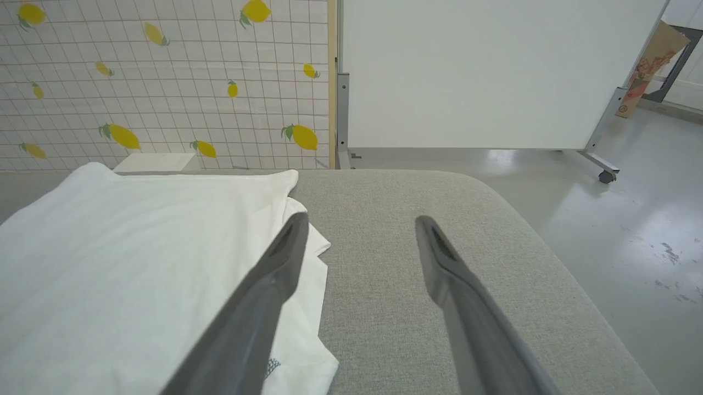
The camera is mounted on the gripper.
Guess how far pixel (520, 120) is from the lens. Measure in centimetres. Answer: 112.5 cm
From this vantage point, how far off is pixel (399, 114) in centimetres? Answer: 107.0 cm
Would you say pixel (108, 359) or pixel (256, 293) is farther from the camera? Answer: pixel (108, 359)
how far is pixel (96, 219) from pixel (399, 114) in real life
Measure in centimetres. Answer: 96.8 cm
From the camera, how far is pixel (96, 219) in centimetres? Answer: 31.8 cm
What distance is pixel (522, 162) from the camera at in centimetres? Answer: 127.9 cm
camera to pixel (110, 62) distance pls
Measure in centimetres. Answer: 74.2 cm
